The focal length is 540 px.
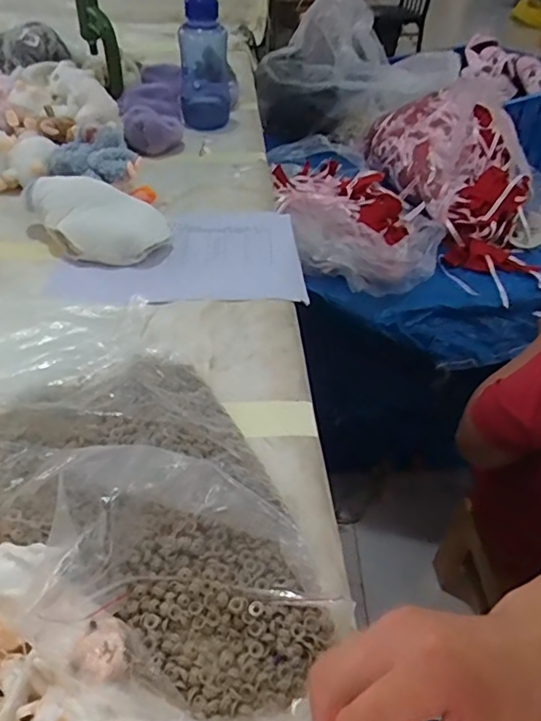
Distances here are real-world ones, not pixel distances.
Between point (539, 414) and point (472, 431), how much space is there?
3.57 inches

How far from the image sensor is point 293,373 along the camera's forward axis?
527 millimetres

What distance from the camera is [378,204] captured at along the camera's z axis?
1026 mm

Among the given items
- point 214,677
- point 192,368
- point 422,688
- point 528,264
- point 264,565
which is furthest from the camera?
point 528,264

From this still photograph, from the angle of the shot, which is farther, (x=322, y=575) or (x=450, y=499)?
(x=450, y=499)

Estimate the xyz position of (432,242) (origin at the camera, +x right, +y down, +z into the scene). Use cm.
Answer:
(29.7, -21.7, 99.6)

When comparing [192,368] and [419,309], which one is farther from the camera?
[419,309]

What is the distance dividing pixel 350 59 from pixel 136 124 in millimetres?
634

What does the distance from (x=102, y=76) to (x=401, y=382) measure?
810 millimetres

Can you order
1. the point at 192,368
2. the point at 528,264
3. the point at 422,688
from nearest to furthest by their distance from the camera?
1. the point at 422,688
2. the point at 192,368
3. the point at 528,264

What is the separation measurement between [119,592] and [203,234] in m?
0.50

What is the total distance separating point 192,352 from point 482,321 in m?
0.62

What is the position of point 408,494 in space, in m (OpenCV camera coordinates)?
(0.316, 0.308, 1.243)

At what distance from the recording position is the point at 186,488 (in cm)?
39.2

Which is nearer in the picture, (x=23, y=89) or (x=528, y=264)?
(x=23, y=89)

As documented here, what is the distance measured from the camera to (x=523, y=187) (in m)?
1.12

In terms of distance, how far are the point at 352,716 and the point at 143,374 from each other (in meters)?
0.32

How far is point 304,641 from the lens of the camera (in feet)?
1.08

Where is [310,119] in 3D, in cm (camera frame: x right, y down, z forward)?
(9.7, -59.2, 133.2)

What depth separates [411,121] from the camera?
1208mm

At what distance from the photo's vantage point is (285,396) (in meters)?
0.50

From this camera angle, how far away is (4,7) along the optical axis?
148.6 cm

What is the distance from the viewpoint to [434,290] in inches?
37.89
